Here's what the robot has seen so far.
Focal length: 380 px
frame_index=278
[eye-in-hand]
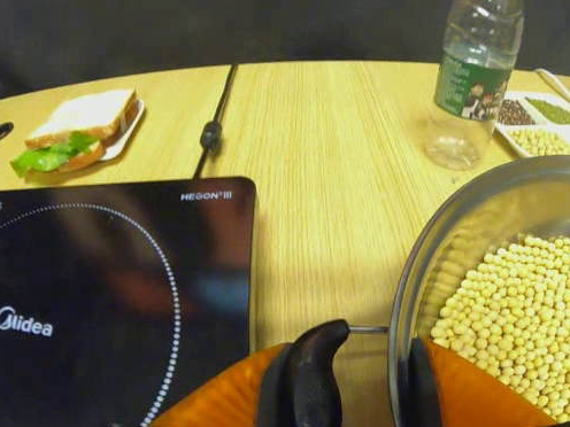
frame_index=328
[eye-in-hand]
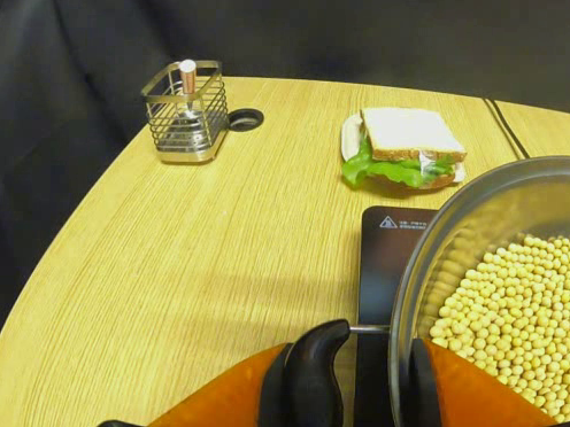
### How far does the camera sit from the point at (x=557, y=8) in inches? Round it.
Around 14 inches.

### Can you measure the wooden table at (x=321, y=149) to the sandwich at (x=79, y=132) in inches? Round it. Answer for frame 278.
I get 10 inches.

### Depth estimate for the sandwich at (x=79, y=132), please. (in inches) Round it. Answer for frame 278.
Depth: 13 inches.

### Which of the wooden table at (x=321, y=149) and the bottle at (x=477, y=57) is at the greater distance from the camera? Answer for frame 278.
Probably the wooden table.

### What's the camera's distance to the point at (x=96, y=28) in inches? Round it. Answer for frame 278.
That's 19 inches.

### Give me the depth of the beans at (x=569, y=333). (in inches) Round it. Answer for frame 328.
Looks like 7 inches.

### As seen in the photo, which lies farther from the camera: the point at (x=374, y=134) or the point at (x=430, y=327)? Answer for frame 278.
The point at (x=374, y=134).

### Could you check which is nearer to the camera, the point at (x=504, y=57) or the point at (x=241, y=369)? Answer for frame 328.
Going with the point at (x=241, y=369).

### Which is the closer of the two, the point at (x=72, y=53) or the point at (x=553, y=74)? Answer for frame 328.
The point at (x=553, y=74) is closer to the camera.

